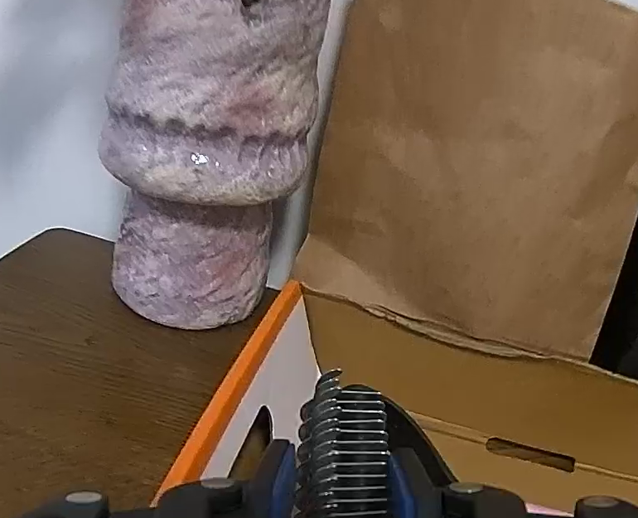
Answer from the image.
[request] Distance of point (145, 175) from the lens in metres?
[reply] 0.342 m.
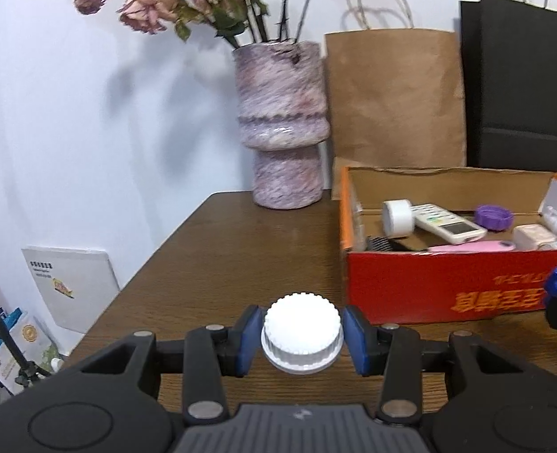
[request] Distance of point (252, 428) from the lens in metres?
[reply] 0.054 m.
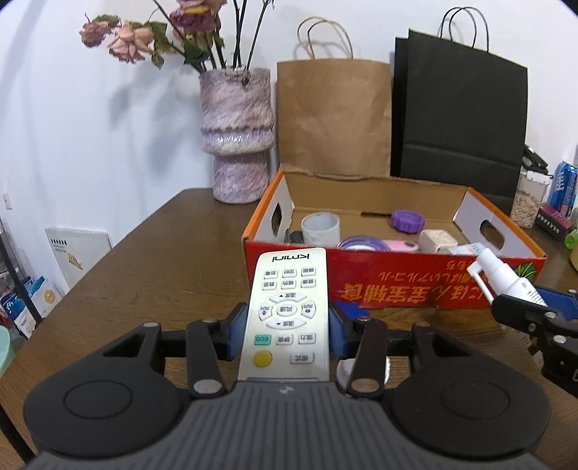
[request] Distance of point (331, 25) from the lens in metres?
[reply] 0.390 m.
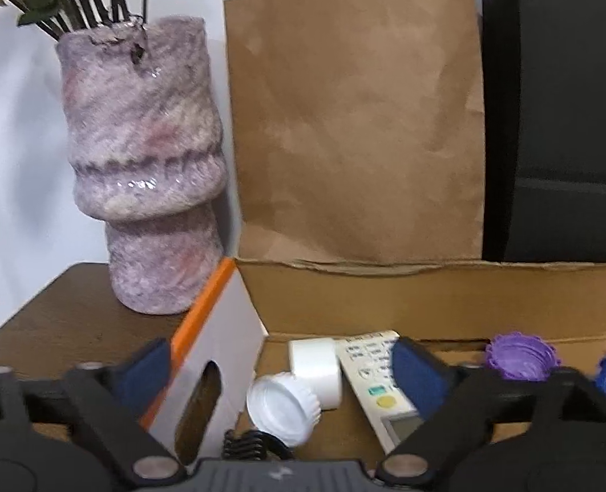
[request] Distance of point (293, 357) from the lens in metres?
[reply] 0.236 m.
